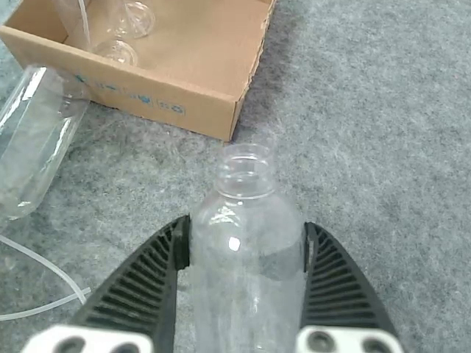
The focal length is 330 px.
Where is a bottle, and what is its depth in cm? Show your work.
Pixel: (246, 279)
Endpoints: (190, 248), (303, 248)
Span in the image = 303 - 190 = 113 px
Real span: about 4.6 cm
Depth = focal length * real span / span in the image = 330 * 4.6 / 113 = 13.4 cm
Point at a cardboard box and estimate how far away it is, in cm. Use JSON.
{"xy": [185, 99], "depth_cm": 21.3}
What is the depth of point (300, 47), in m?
0.293
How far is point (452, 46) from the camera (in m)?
0.307
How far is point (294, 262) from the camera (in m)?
0.134
